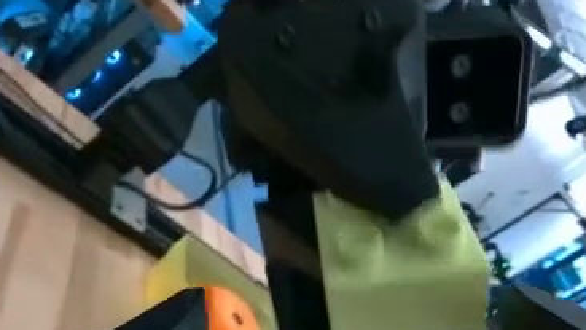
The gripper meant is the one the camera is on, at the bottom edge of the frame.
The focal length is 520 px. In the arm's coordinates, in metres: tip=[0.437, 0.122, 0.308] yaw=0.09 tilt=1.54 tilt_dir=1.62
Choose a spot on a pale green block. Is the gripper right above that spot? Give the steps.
Pale green block: at (406, 268)
Spot straight below the gripper: (367, 315)
Error right in the image ~ -0.008 m (as if seen from straight overhead; perspective puts the point's pixel right of the landing spot)
Error up in the image ~ -0.007 m (as if seen from straight overhead; perspective puts the point's pixel above the landing spot)
Image right, in the arm's axes = (cos(yaw), sin(yaw)) = (cos(0.09), sin(0.09)) = (0.996, 0.090)
Image up, in the arm's axes = (-sin(yaw), cos(yaw)) = (-0.090, 0.996)
Move = error right * image right + error up * image up = -0.008 * (0.996, 0.090) + (-0.007) * (-0.090, 0.996) = (-0.007, -0.008) m
New position = tip + move = (0.437, 0.122) + (-0.007, -0.008) = (0.430, 0.114) m
Distance to move = sqrt((-0.007)**2 + (-0.008)**2) = 0.011 m
Lined up (within 0.02 m)? 0.011 < 0.02, so yes
